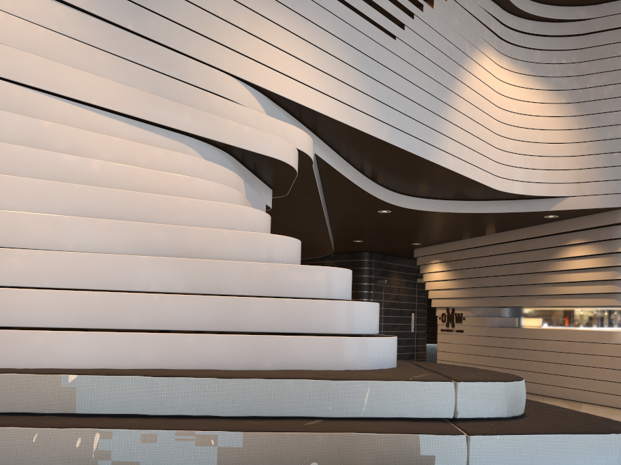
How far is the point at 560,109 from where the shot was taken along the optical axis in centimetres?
844

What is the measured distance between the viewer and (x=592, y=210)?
830 centimetres

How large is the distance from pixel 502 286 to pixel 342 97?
6.33m

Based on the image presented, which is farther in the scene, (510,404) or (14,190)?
(14,190)

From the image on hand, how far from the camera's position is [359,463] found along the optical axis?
2.22 metres

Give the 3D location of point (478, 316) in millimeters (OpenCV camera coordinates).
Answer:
(3191, 1611, 11438)

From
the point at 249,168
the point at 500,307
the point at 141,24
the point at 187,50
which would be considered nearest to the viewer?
the point at 141,24

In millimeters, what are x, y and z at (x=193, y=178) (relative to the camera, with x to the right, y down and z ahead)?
(-692, -316, 3605)

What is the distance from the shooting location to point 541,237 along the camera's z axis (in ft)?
31.8

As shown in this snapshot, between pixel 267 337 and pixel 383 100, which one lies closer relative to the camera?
pixel 267 337

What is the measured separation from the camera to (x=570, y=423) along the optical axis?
259 cm

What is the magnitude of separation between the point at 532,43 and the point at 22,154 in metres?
7.37

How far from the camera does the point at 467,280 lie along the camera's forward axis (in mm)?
11440

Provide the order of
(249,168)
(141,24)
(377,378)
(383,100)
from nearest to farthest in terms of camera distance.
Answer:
1. (377,378)
2. (141,24)
3. (249,168)
4. (383,100)

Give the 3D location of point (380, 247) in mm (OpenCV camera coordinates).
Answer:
(1487, 330, 12981)

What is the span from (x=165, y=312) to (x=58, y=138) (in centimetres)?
118

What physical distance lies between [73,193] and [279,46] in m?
2.42

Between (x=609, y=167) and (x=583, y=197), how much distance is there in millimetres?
477

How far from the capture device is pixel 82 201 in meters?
3.01

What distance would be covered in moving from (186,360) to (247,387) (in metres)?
0.38

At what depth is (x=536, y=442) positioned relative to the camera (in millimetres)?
2333

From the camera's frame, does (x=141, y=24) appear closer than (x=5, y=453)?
No

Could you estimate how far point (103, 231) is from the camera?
292 centimetres
